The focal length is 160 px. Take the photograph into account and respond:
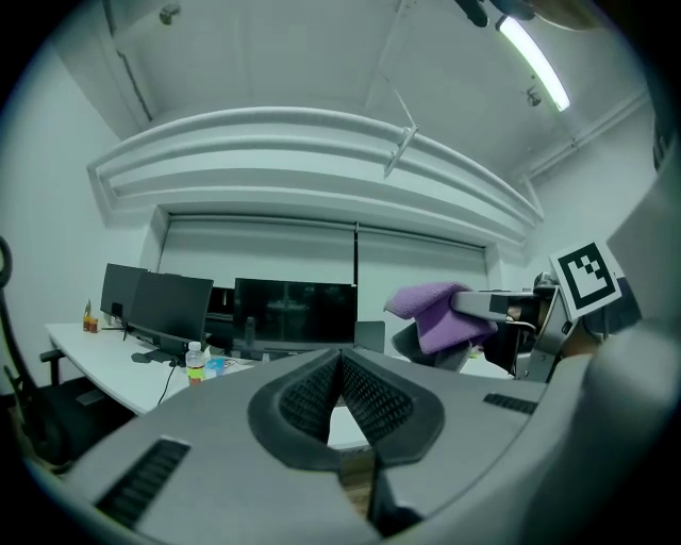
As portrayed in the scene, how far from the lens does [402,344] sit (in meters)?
0.229

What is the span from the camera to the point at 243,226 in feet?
4.045

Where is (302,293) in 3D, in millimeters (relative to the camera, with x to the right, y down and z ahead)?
(-202, 122, 818)

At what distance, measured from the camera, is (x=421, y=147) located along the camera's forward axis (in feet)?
2.667

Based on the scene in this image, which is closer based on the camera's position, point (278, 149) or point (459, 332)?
point (459, 332)

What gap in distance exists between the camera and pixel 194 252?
43.26 inches

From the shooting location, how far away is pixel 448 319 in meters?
0.173

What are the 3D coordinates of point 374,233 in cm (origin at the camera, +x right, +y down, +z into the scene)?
(30.4, -34.0, 146.7)

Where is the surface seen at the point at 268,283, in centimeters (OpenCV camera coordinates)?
(-37.5, 7.1, 78.6)

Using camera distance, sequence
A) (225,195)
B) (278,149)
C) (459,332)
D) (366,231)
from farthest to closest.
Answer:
(366,231)
(225,195)
(278,149)
(459,332)

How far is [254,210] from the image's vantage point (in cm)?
117.9

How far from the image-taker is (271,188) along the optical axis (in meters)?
1.136

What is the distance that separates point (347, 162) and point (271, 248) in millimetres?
928

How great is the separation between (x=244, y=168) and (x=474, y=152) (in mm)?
1879

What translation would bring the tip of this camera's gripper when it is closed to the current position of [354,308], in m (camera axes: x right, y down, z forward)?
(0.065, 0.156, 0.750)

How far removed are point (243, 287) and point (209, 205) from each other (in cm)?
90.0

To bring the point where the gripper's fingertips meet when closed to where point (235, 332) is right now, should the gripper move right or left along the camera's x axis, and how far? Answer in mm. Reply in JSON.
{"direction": "left", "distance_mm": 551}

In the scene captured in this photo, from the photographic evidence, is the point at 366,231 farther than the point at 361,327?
Yes

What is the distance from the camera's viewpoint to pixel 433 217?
139.6 cm

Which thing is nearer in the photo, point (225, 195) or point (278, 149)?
point (278, 149)

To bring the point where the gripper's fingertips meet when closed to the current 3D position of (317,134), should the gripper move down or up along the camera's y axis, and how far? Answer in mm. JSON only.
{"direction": "up", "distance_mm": 904}

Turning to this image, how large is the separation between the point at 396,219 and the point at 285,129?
42.47 inches

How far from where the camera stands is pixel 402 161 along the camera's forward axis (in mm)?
956

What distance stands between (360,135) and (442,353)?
1.176 meters

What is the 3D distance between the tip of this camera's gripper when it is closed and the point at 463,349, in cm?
15.6

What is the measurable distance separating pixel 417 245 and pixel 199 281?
178.1 cm

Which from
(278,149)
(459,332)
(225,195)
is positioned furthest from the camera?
(225,195)
